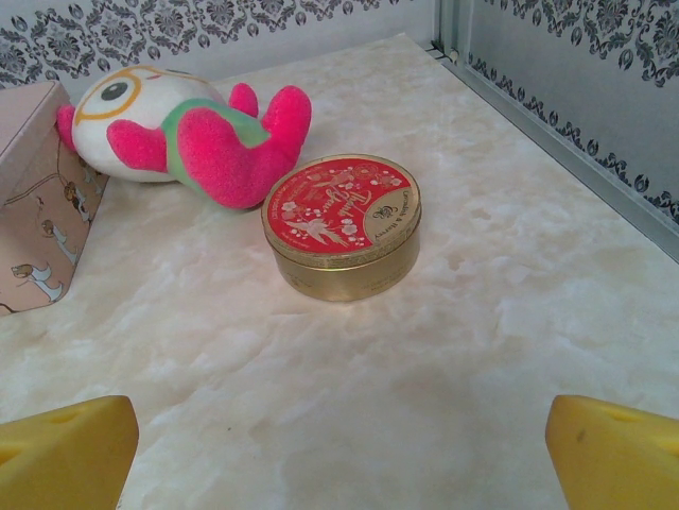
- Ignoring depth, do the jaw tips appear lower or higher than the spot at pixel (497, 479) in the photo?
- higher
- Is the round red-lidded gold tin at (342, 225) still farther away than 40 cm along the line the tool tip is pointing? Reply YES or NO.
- NO
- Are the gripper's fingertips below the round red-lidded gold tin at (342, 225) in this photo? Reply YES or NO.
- YES
